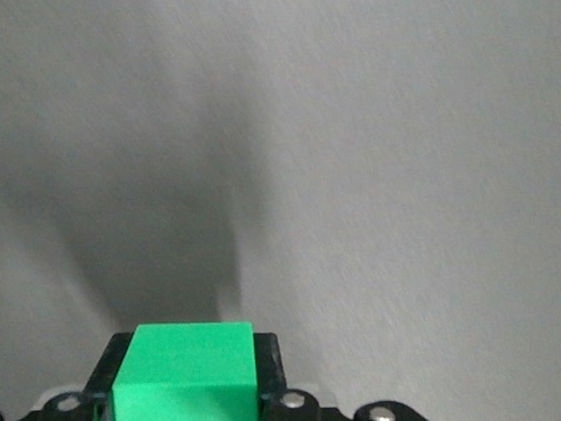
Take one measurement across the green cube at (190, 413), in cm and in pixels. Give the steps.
Actual span ≈ 3.3 cm
Edges: (115, 413), (257, 413)
Apparent span = 257 − 115 = 142 px
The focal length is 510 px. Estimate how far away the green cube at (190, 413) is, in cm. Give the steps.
Distance from the camera = focal length × actual span / apparent span = 510 × 3.3 / 142 = 11.9 cm
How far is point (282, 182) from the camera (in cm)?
17.2
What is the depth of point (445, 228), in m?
0.178
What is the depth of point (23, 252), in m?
0.175
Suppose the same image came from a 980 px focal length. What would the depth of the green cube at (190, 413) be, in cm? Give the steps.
Distance from the camera = focal length × actual span / apparent span = 980 × 3.3 / 142 = 22.8 cm
